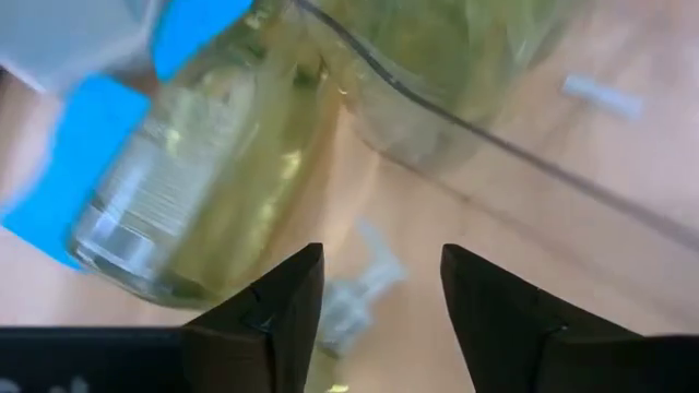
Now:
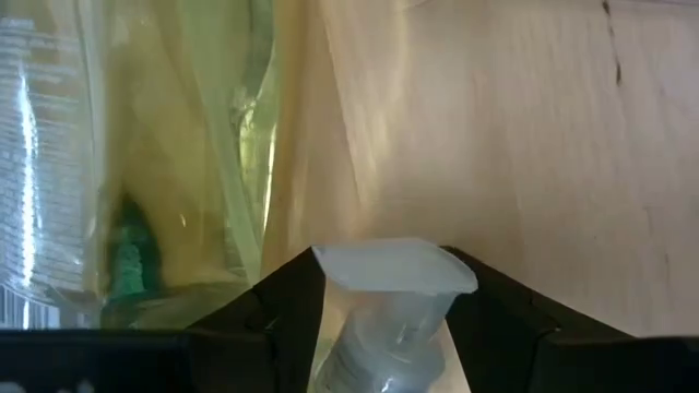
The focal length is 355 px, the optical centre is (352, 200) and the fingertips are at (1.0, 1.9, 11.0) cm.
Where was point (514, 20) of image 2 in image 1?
[427, 194]
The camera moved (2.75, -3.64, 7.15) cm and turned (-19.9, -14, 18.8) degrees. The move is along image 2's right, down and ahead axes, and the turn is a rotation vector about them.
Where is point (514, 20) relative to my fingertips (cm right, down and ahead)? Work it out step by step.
Same point in image 1: (427, 194)
Lens distortion: small
With the camera's turn undone = (427, 194) rotated by (19.9, 14, -18.8) degrees = (505, 14)
Disparity in x = 505 - 514 = -9 px, too small to triangulate
Depth ~ 9.3 cm
Right of the camera = (x - centre x) * depth / focal length = (514 - 352) * 9.3 / 355 = 4.2 cm
Down from the camera = (y - centre y) * depth / focal length = (20 - 200) * 9.3 / 355 = -4.7 cm
From the fingertips = (right, down, depth) - fingertips = (4.2, -4.7, 9.3) - (1.0, 1.9, 11.0) = (3.2, -6.6, -1.7) cm
Between the fingers? no
